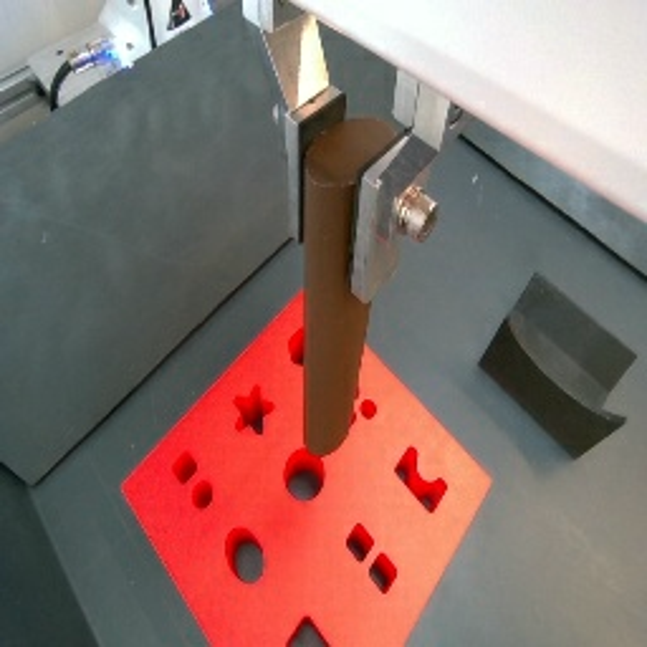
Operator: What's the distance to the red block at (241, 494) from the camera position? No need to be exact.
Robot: 33 cm
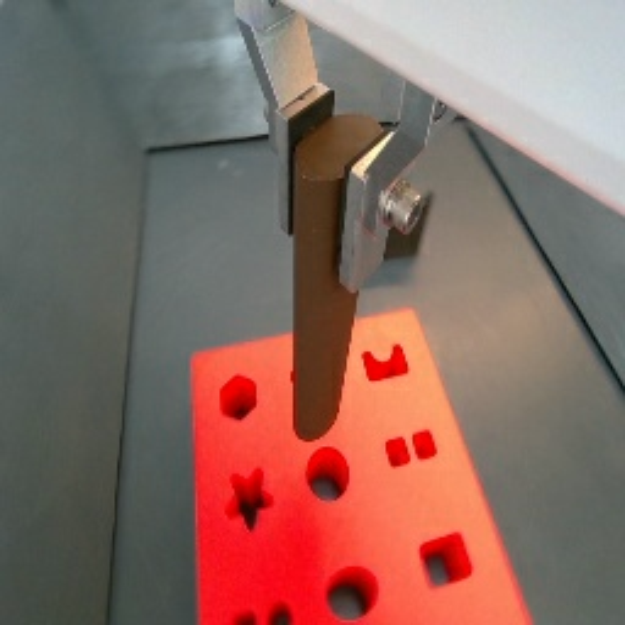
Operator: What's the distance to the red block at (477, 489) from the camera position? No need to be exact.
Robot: 31 cm
